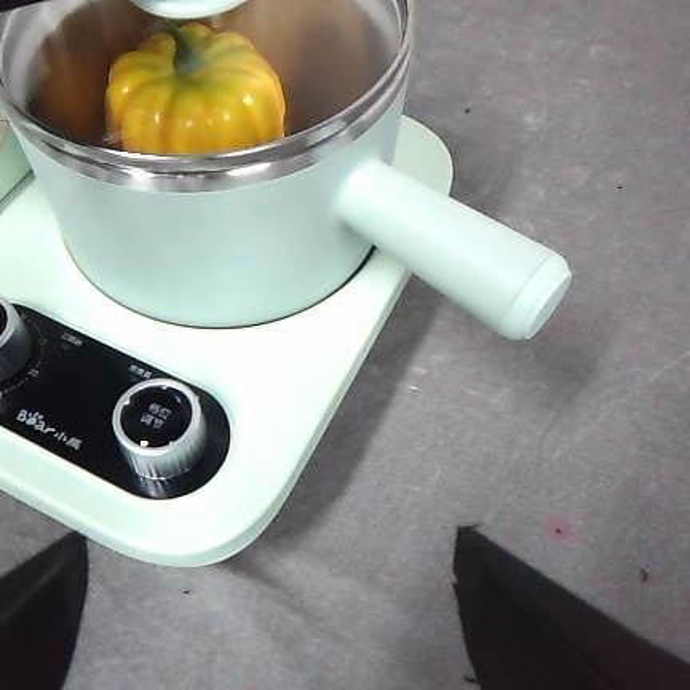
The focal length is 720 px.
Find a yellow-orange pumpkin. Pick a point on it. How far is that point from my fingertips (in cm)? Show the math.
Where the fingertips would meet: at (274, 554), depth: about 12.3 cm
Yellow-orange pumpkin: at (195, 88), depth: about 30.8 cm
Ahead = object depth - fingertip depth = 30.8 - 12.3 = 18.5 cm
Right of the fingertips: about -3.2 cm
Down from the fingertips: about -15.4 cm
Distance = sqrt(ahead^2 + right^2 + down^2) = sqrt(18.5^2 + (-3.2)^2 + (-15.4)^2) = 24.3 cm
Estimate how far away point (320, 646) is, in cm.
29.2
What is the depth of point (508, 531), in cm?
31.6
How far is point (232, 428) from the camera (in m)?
0.28
